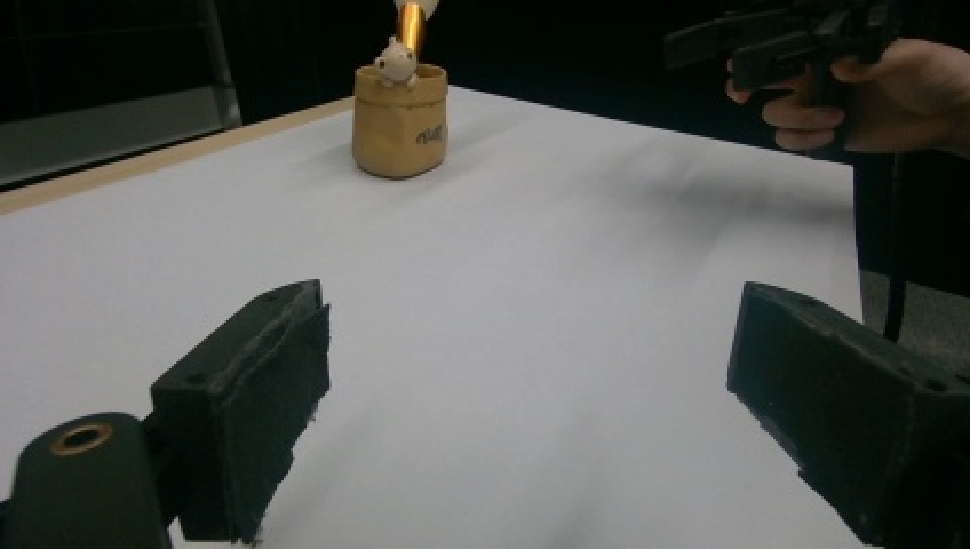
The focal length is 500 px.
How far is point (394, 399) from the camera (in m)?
0.221
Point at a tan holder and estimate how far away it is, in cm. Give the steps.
Pixel: (399, 145)
Edge pixels: (400, 85), (400, 177)
Size in pixels = 177 - 85 = 92 px
Physical size ≈ 7.1 cm
Distance from the camera = focal length · physical size / size in pixels = 500 · 7.1 / 92 = 38.6 cm
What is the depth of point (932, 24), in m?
0.304
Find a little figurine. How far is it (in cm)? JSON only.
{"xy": [394, 62], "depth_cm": 35.8}
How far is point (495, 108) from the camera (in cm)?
58.7
